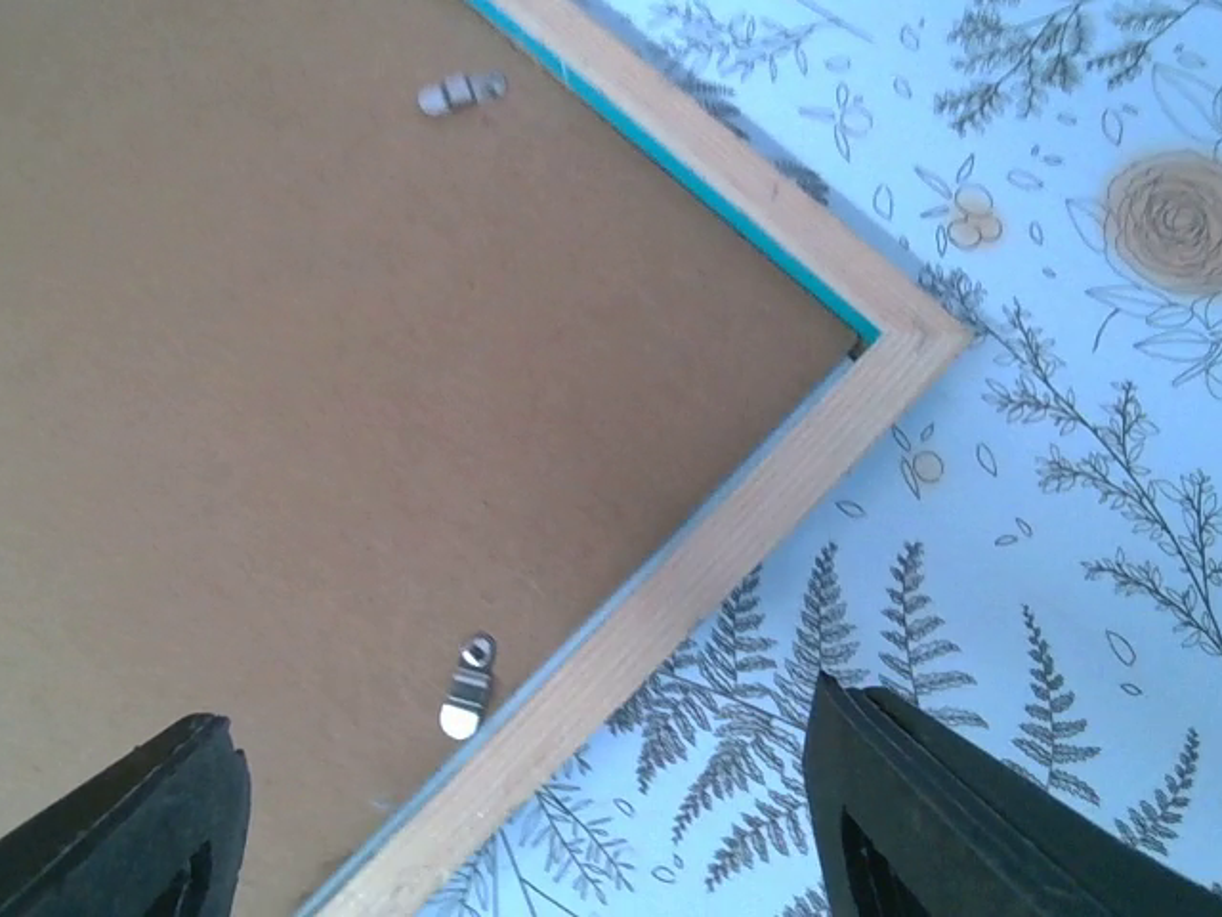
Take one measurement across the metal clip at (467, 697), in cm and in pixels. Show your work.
Real size ≈ 2.5 cm
Edges: (454, 739), (487, 635)
Size in pixels = sqrt((487 - 454)^2 + (739 - 635)^2) = 109 px
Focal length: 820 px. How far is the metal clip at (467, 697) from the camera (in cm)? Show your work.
Distance = focal length * real size / size in pixels = 820 * 2.5 / 109 = 18.8 cm
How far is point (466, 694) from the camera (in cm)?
19.3
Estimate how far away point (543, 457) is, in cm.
20.2
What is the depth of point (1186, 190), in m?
0.207
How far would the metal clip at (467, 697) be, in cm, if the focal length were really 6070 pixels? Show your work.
Distance = focal length * real size / size in pixels = 6070 * 2.5 / 109 = 139.2 cm
